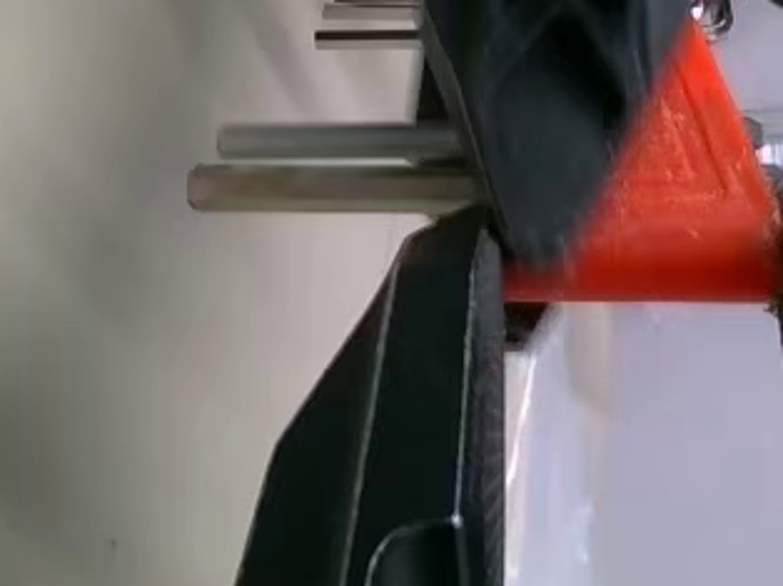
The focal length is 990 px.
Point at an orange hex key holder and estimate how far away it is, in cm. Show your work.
Location: (672, 195)
Edges: (614, 168), (779, 280)
Apparent span = √((779 − 614)² + (280 − 168)²) = 199 px
Real span ≈ 1.9 cm
Depth = focal length × real span / apparent span = 990 × 1.9 / 199 = 9.5 cm
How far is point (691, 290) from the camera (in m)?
0.094
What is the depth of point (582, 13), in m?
0.097
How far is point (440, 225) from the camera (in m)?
0.089
